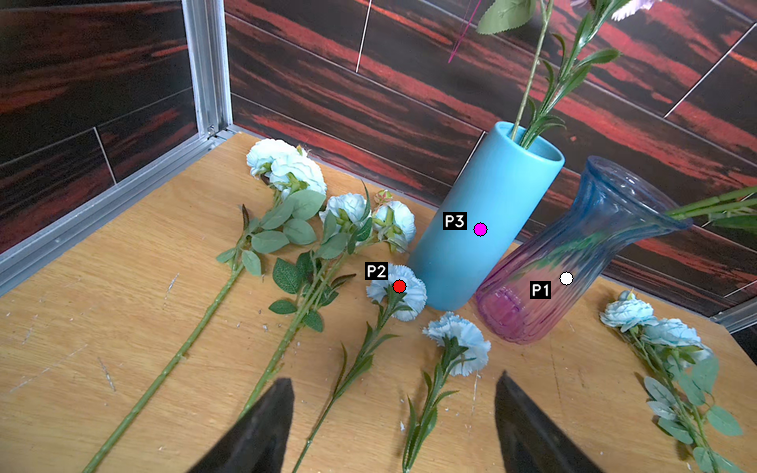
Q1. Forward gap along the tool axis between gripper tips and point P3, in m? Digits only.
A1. 0.183

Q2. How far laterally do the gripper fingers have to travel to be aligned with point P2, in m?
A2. 0.014 to the right

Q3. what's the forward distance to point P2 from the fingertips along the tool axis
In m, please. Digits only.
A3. 0.186

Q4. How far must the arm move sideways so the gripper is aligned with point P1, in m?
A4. 0.194 to the right

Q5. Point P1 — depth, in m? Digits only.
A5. 0.290

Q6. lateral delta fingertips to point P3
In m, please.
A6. 0.094 to the right

